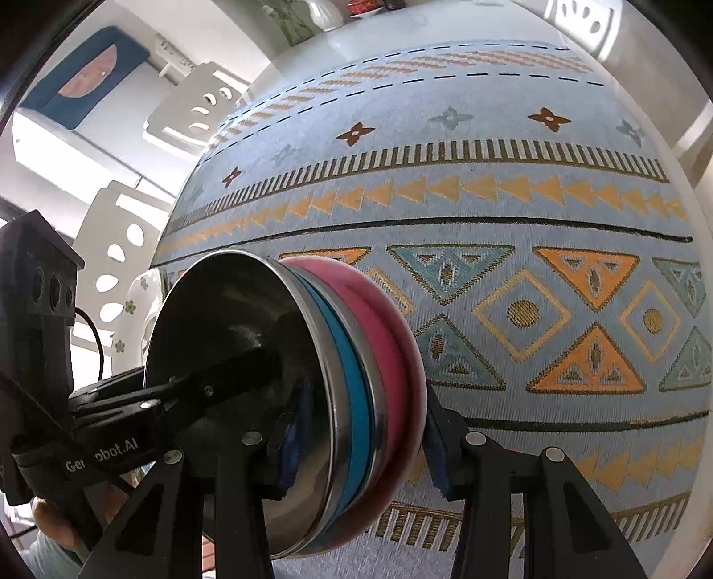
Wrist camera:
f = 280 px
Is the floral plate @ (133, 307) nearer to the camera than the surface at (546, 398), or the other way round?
the surface at (546, 398)

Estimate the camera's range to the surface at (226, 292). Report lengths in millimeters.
approximately 117 millimeters

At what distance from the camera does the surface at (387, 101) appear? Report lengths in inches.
approximately 9.5 inches

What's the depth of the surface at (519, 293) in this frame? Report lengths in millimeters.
approximately 143 millimeters

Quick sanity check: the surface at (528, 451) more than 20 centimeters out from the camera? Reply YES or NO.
NO

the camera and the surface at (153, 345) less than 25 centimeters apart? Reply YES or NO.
YES

